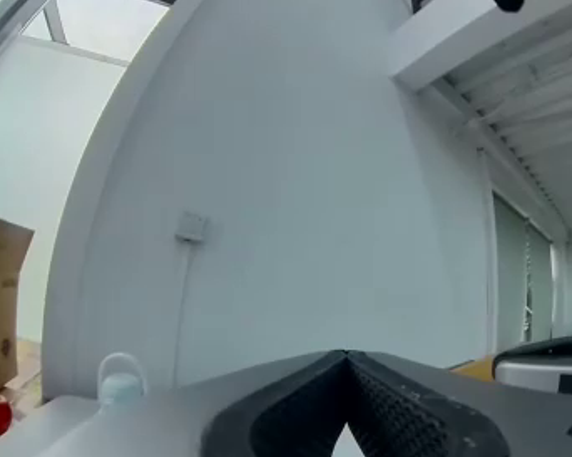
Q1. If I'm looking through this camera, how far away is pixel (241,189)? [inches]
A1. 33.0 inches

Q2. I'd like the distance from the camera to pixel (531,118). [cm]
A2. 139.9 centimetres

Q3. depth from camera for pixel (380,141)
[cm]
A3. 114.3 centimetres

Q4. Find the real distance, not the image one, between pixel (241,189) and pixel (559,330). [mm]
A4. 5511 millimetres

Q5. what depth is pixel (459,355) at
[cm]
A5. 117.1 centimetres

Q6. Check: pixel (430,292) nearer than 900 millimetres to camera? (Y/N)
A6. N

